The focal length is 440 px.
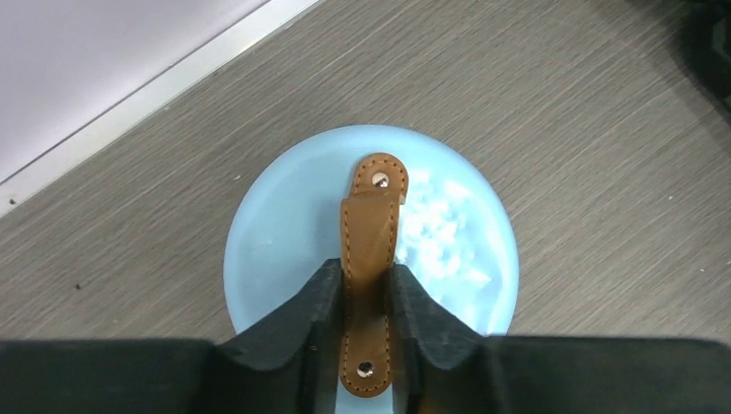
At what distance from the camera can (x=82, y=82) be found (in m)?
0.291

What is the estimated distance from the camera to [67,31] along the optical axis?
25.4 cm

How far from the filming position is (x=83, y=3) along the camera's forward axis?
0.246 meters

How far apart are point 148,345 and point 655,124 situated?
14.88 inches

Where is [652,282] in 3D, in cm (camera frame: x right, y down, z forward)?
(21.0, 5.5, 31.5)

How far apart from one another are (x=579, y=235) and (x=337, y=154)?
23.5cm

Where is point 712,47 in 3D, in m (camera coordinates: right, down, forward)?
(0.237, -0.109, 0.295)

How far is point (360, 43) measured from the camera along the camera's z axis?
32.5 cm

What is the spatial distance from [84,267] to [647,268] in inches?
16.06

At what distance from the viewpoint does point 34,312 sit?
310 millimetres

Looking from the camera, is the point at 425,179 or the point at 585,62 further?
the point at 585,62

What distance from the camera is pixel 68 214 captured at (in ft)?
1.033

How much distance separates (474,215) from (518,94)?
200 mm

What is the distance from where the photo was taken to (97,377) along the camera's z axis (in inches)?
1.29

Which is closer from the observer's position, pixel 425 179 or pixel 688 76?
pixel 425 179

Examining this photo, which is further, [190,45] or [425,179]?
[190,45]

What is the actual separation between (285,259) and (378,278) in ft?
0.135

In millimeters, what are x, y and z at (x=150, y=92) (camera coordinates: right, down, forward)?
(-155, -82, 319)

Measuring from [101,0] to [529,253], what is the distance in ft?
1.035

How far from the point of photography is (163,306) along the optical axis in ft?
1.020

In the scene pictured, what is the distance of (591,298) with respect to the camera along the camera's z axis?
31.4 centimetres
